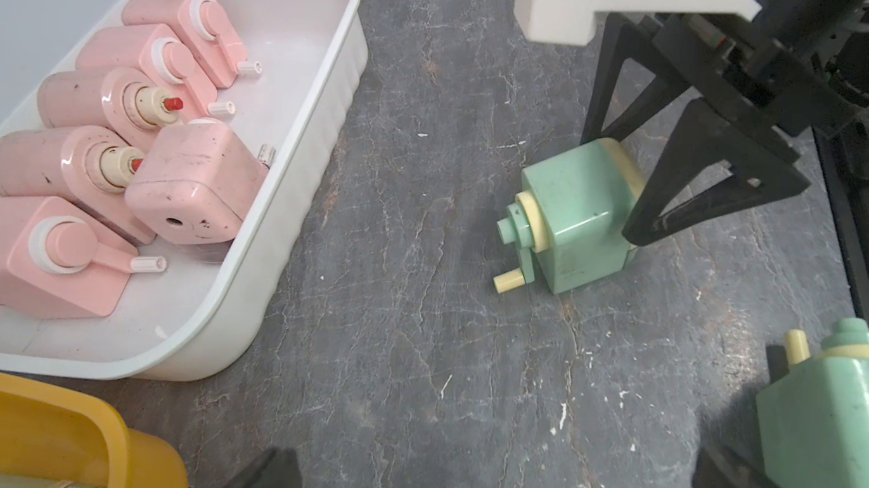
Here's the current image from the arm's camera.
Quick check: fingertips to the pink pencil sharpener at (26, 252), along the approach axis, how far? Use centimetres.
=> The pink pencil sharpener at (26, 252) is 16.0cm ahead.
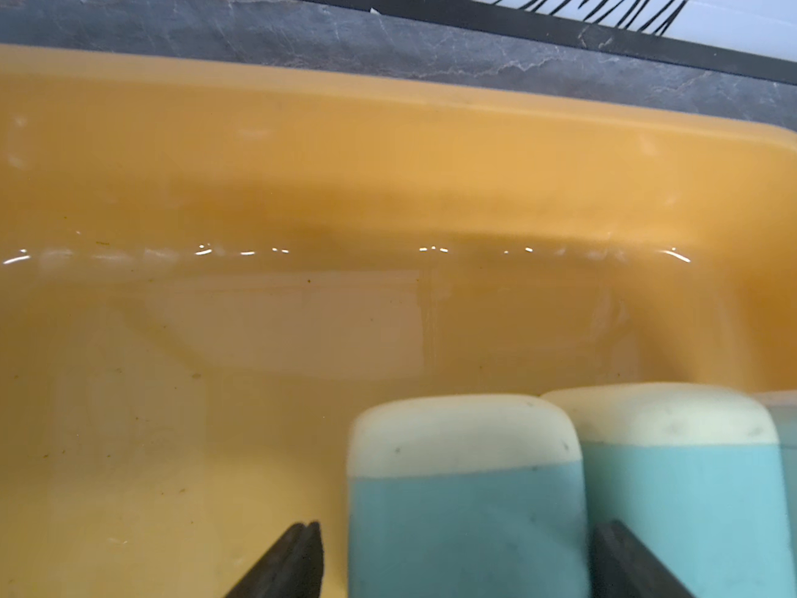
Quick check: fingertips to the yellow tray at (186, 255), along the approach axis, how far? Use centimetres.
=> The yellow tray is 8.5cm ahead.
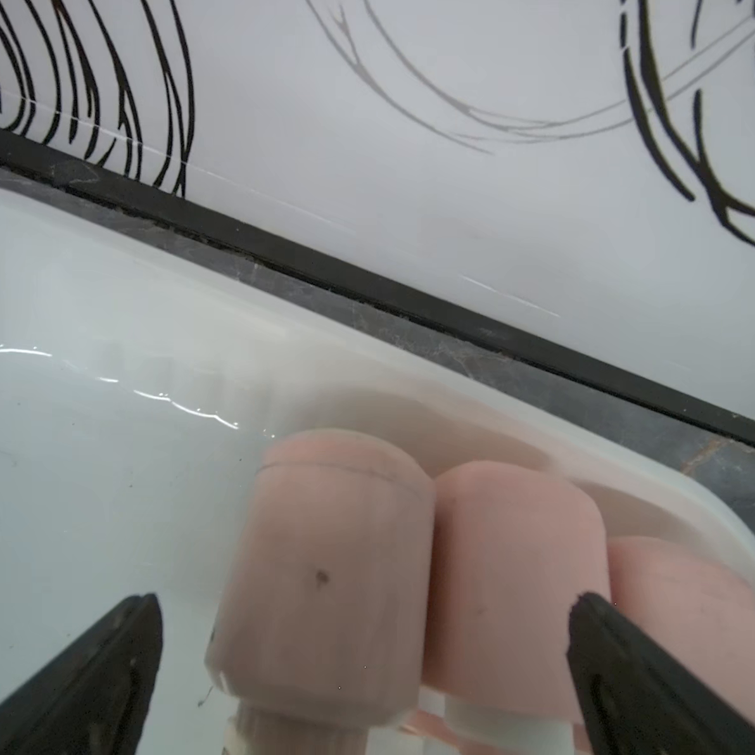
Quick check: fingertips to the white plastic tray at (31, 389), along the approach axis, how far? Use centimetres.
=> The white plastic tray is 8.8cm ahead.
